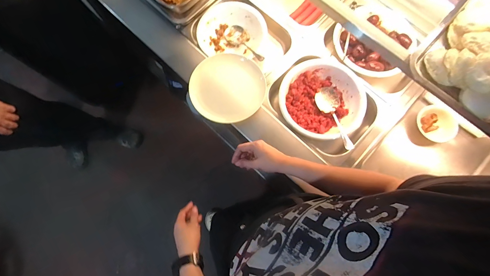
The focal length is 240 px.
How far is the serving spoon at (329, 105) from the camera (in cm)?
74.0
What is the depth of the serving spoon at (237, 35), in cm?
81.1
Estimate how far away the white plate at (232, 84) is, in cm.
73.2
